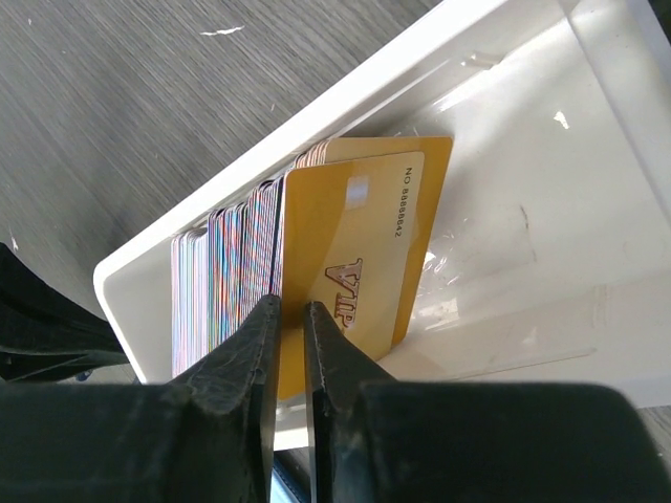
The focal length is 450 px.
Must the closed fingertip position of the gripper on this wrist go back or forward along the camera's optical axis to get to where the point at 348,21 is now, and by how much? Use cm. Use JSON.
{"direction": "forward", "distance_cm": 2.2}

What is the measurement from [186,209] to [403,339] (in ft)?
0.33

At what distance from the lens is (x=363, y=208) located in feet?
0.46

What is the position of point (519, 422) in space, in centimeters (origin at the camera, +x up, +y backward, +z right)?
(-1.2, -3.4, 1.3)

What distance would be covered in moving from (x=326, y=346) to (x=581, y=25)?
11.9 cm

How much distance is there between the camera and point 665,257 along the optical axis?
0.14 metres

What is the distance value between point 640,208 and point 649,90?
0.111 feet

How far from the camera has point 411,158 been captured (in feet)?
0.48

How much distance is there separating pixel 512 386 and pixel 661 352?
9.5 centimetres

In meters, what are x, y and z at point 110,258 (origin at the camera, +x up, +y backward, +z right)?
(-0.003, -0.188, -0.097)

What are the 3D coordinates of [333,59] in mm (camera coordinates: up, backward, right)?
(75, -178, -1)

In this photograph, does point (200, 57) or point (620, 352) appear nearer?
point (620, 352)

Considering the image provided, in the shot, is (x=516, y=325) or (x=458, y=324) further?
(x=458, y=324)

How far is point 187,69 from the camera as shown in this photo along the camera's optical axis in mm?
215

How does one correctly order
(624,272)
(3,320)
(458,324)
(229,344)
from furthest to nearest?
(3,320) → (458,324) → (624,272) → (229,344)

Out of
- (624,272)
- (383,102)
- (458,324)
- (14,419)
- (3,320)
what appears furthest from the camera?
(3,320)

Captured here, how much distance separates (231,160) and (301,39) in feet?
0.22

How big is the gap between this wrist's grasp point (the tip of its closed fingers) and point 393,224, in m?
0.04

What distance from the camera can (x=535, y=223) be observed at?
15.9 cm

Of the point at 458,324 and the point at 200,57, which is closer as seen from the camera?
the point at 458,324

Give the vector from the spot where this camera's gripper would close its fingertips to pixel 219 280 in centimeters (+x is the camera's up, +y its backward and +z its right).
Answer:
(0.7, -1.4, -2.8)

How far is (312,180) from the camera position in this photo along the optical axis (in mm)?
122

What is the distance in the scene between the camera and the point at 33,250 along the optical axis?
13.76 inches

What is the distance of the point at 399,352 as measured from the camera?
18.3cm

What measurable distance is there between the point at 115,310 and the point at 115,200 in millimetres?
102

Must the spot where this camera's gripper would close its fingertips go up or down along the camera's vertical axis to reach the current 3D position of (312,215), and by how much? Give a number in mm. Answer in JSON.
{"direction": "up", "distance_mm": 28}

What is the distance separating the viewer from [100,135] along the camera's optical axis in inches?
10.35
